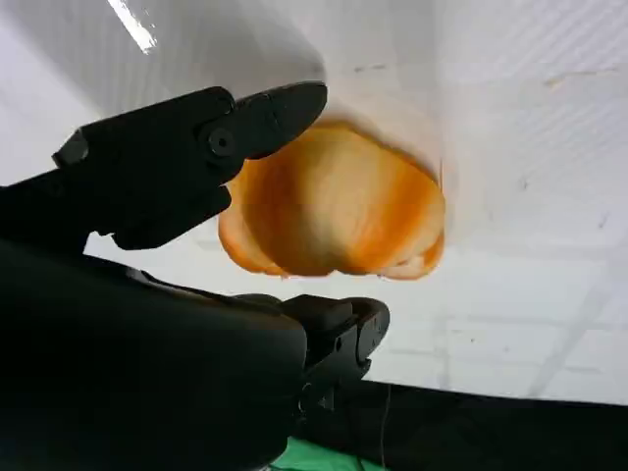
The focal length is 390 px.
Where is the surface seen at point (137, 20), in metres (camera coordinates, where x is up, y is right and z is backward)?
(0.077, -0.062, -0.133)

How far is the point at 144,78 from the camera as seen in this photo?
0.153 metres

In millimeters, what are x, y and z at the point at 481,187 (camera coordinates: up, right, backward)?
(22, 72, -165)

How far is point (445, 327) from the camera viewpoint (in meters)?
0.295

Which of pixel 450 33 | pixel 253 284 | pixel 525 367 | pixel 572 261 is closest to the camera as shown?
pixel 450 33

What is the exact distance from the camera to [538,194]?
0.161 metres

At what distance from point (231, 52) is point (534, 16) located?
96 millimetres

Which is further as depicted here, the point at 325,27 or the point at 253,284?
the point at 253,284

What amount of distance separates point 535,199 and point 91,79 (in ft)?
0.638

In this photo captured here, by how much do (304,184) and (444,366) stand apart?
0.970ft

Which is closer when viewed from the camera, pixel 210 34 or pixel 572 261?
pixel 210 34

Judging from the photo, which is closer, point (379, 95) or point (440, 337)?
point (379, 95)

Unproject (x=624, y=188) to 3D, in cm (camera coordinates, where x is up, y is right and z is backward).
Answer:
(2.0, 12.1, -14.9)

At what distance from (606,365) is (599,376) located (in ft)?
0.087

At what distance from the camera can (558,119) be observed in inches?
5.13

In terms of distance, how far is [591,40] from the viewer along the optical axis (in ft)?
0.359

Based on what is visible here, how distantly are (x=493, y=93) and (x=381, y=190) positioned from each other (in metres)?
0.051

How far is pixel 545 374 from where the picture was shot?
0.338 meters

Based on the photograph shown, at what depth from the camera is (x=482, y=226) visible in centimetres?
18.6

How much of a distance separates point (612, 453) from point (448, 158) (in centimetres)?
73.0

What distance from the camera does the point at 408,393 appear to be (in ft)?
2.489

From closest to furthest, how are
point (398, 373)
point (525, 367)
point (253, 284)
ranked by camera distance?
point (253, 284) < point (525, 367) < point (398, 373)

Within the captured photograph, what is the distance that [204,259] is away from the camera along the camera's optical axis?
0.920 ft
